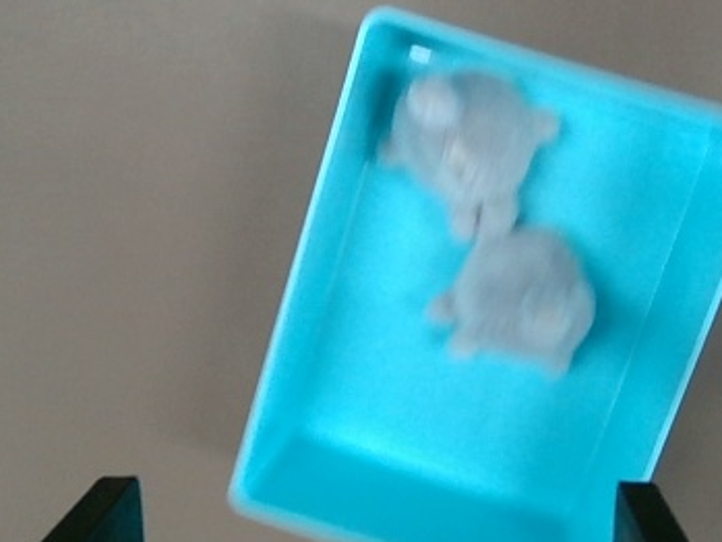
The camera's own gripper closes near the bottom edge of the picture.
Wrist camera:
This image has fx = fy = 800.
1. To aim at the small pale grey plush toy @ (466, 133), where should the TCP go, across and up or down in m?
right 0.032 metres; up 0.088 metres
2. What's the remaining forward stroke to the small pale grey plush toy @ (466, 133) in m?
approximately 0.323 metres
